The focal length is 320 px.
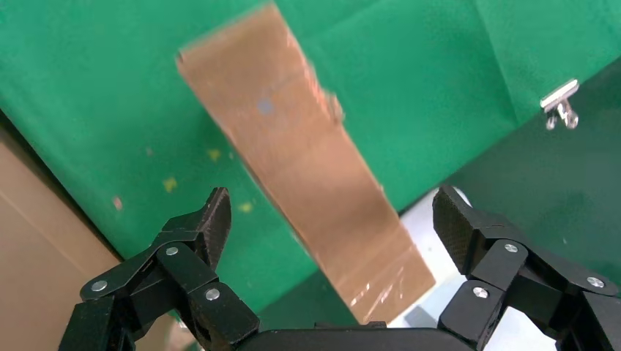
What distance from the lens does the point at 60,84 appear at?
12.25 inches

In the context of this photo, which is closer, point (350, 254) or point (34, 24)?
point (350, 254)

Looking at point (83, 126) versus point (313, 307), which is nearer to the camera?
point (83, 126)

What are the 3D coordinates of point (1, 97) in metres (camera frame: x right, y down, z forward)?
(-0.293, -0.077, 0.299)

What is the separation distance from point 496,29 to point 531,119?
176mm

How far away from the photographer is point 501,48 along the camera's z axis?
1.557 ft

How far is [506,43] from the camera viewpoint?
47.6 centimetres

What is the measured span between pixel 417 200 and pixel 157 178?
0.36 m

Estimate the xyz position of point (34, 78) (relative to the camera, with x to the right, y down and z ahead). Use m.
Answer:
(-0.266, -0.097, 0.304)

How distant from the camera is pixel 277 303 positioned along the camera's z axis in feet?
1.48

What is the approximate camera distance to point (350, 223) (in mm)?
176

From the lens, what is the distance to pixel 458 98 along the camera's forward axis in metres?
0.47

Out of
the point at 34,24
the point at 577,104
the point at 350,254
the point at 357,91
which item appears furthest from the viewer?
the point at 577,104

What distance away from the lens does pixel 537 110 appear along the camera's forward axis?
51.8cm

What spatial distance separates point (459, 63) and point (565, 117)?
0.780ft

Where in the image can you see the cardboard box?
(307, 168)

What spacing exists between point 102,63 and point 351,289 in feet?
1.07

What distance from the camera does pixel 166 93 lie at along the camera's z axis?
13.52 inches
